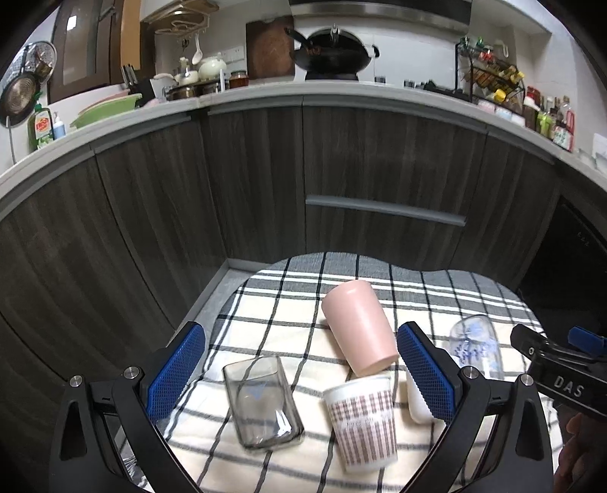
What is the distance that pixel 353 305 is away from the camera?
26.7cm

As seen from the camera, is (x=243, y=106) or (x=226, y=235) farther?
(x=226, y=235)

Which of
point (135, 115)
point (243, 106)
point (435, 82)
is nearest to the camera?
point (135, 115)

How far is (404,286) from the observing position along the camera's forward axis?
0.376 meters

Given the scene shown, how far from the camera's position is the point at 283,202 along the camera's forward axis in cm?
83.7

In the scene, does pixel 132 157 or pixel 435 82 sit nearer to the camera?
pixel 132 157

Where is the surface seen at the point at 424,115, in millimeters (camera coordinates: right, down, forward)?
(364, -418, 521)

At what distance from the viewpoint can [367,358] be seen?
0.748 feet

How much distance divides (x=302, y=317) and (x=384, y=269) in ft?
0.591

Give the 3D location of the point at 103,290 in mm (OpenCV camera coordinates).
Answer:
(-505, 84, 430)

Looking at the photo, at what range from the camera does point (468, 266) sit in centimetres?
77.6

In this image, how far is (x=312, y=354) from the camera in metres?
0.286

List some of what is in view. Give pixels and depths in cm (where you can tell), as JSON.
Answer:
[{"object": "spice rack", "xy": [489, 82]}, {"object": "square clear glass", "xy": [262, 402]}, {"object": "pink cup", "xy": [359, 332], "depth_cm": 24.8}, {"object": "wok", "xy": [330, 55]}, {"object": "patterned paper cup", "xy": [362, 417], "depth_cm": 16.8}, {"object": "checked cloth", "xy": [288, 303], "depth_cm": 35.8}]

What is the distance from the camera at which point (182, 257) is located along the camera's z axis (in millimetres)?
763

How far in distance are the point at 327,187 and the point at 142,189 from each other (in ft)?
1.936

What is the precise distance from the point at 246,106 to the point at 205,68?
0.637m

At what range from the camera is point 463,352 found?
214 millimetres

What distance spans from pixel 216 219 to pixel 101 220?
563 millimetres
